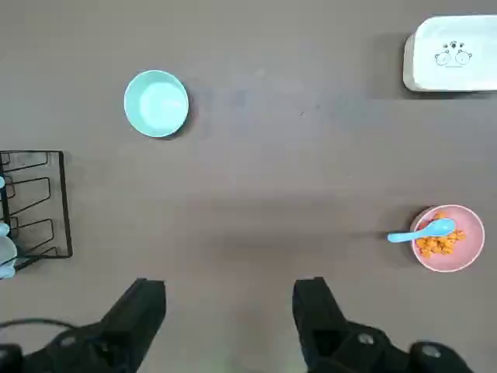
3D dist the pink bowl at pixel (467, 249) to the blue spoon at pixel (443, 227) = 67 millimeters
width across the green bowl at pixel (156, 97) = 117 millimeters
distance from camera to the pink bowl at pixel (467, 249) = 591 millimeters
